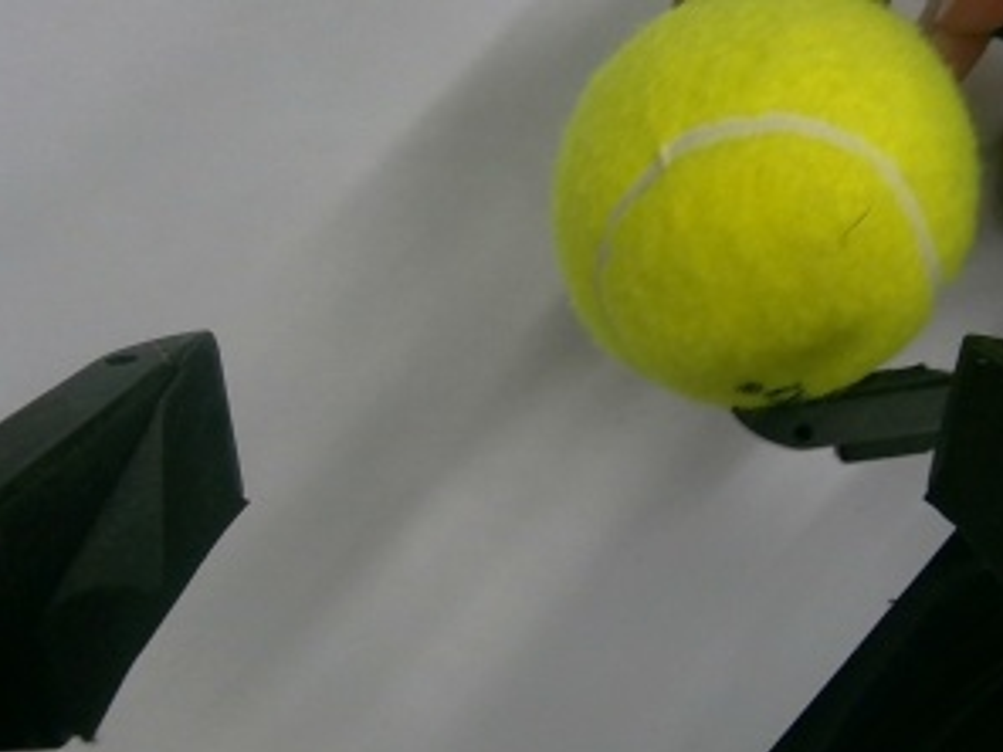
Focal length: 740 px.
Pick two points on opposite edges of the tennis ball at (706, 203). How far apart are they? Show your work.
True span ≈ 6.1 cm
Edges: (554, 203), (977, 203)
Span in pixels = 977 − 554 = 423 px
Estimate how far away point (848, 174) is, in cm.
9.4
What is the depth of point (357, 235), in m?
0.17
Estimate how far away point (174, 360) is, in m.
0.08
